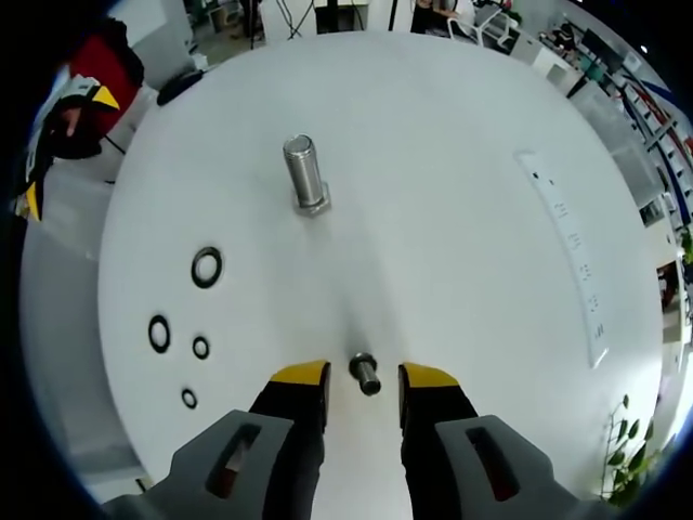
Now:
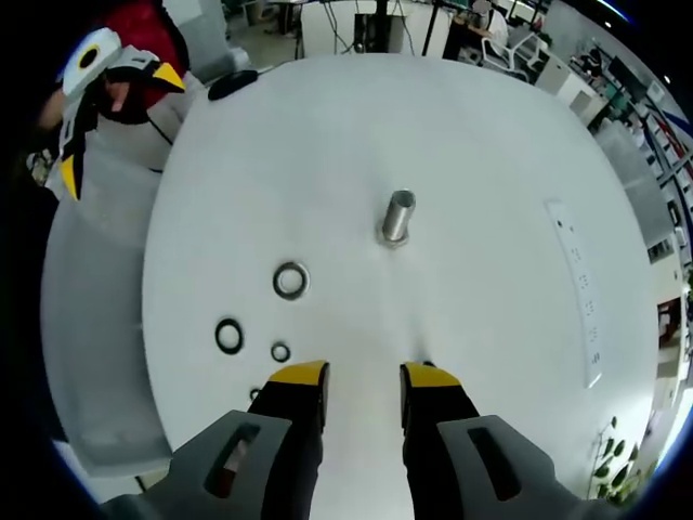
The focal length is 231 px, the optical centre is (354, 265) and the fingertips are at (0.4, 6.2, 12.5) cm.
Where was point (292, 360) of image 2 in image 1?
[213, 357]
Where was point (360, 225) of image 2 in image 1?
[278, 198]
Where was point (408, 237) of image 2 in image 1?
[328, 200]
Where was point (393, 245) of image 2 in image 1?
[311, 211]
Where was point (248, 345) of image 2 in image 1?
[173, 341]
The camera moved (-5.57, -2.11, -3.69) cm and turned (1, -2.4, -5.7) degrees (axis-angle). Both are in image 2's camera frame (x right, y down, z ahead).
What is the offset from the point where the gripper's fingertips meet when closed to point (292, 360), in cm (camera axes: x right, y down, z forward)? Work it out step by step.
Same point in image 1: (213, 357)
Lens distortion: too large to triangulate
Depth by eye ~ 18.3 cm
Right of the camera ~ -5.4 cm
Down from the camera ~ 8.3 cm
Offset = (right, down, depth) - fingertips = (-5.4, 8.3, 18.3) - (0.4, 6.2, 12.5) = (-5.8, 2.1, 5.8) cm
Between the fingers? no
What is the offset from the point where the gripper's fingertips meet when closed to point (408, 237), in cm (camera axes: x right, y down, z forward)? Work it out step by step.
Same point in image 1: (328, 200)
Lens distortion: small
With the camera's turn undone = (328, 200) rotated by (-1, 2.4, 5.7) degrees = (344, 203)
Parallax in x = 344 - 408 = -64 px
Pixels from centre = 344 - 354 = -10 px
Depth = (focal length * move right - pixels from centre * move ahead) / parallax = (231 * (-5.57) - (-10) * (-3.69)) / (-64) = (-1286.67 - 36.9) / (-64) = -1323.57 / (-64) = 20.7 cm
Right of the camera = (x - centre x) * depth / focal length = (408 - 354) * 20.7 / 231 = 4.8 cm
Down from the camera = (y - centre y) * depth / focal length = (237 - 265) * 20.7 / 231 = -2.5 cm
Offset = (right, down, depth) - fingertips = (4.8, -2.5, 20.7) - (0.4, 6.2, 12.5) = (4.4, -8.7, 8.2) cm
Between the fingers? no
